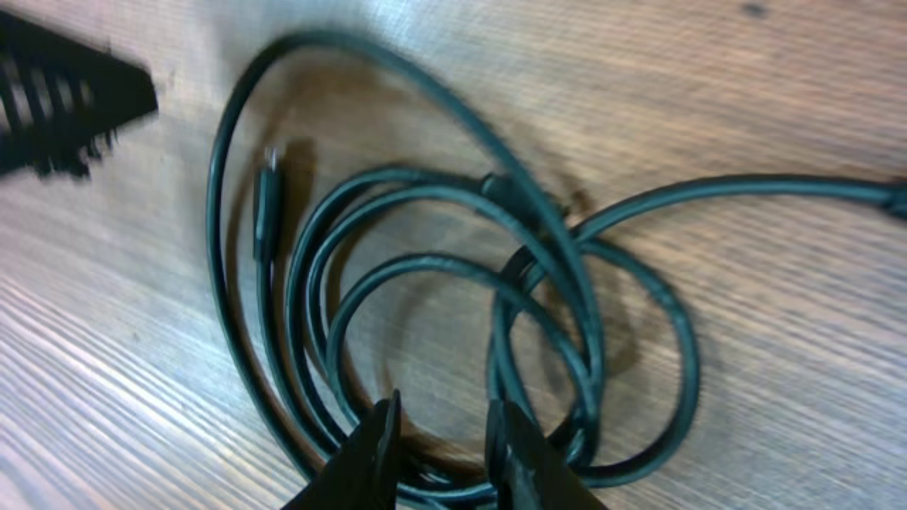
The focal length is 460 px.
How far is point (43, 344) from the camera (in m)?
0.251
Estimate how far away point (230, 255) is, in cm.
19.8
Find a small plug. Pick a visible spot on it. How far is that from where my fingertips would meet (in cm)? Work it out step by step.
Where the fingertips would meet: at (448, 422), depth ≈ 9.5 cm
Small plug: at (269, 179), depth ≈ 17.8 cm
Forward = object depth − fingertip depth = 17.8 − 9.5 = 8.3 cm
Right of the fingertips ≈ -6.9 cm
Down from the fingertips ≈ -6.4 cm
Total distance = √(forward² + right² + down²) = √(8.3² + (-6.9)² + (-6.4)²) = 12.5 cm
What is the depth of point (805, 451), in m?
0.134
